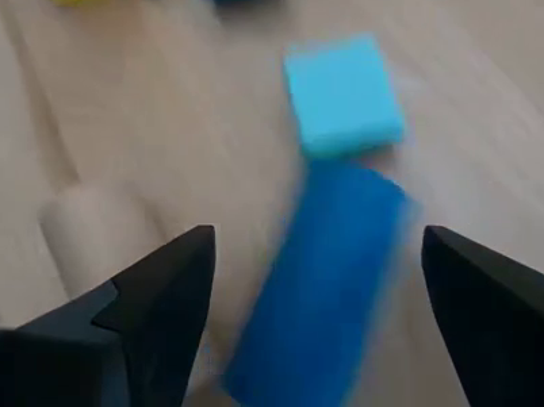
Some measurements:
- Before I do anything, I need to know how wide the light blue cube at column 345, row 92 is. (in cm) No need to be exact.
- 3 centimetres.
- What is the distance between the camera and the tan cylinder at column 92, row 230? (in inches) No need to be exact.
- 5 inches.
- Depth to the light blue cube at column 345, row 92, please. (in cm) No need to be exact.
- 13 centimetres.
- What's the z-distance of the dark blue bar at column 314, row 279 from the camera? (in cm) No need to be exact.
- 11 centimetres.
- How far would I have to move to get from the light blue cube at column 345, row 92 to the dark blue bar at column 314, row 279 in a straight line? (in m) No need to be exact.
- 0.05 metres.
